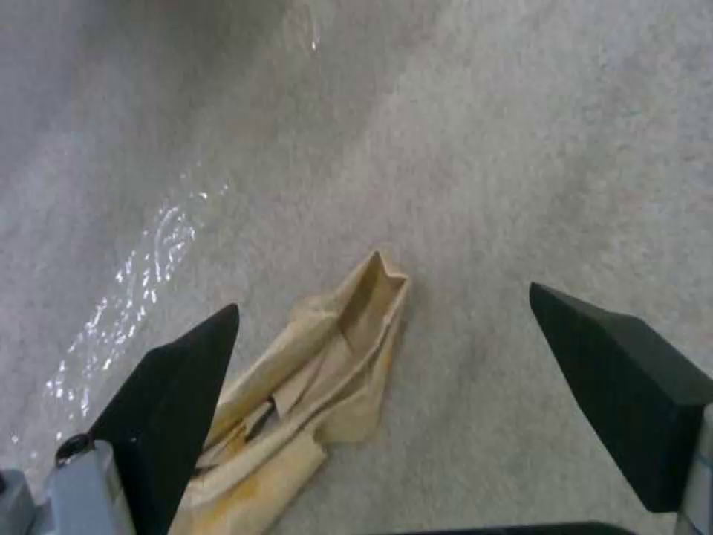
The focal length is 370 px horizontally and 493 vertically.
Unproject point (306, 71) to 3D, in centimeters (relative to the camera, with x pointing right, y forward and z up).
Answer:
(-4.2, 30.5, 12.0)

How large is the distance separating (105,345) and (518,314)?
0.990 ft

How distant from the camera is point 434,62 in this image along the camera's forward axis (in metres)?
0.29

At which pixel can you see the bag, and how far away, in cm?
[320, 387], 21.1 cm

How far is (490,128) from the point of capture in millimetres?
268

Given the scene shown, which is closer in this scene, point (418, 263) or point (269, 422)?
point (269, 422)

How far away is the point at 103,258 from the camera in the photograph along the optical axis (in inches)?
11.67

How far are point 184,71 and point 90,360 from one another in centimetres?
19.7

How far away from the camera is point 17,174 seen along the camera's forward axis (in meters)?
0.33

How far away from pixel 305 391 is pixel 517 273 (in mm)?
149

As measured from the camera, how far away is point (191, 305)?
275 mm

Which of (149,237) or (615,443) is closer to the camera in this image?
(615,443)

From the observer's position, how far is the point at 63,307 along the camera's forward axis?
0.959 feet

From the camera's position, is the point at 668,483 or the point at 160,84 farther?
the point at 160,84

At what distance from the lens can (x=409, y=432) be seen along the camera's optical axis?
232 millimetres

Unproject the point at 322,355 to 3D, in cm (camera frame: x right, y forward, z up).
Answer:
(-2.0, 21.3, -4.0)

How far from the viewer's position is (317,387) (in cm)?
21.1

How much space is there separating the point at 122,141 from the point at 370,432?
0.28m
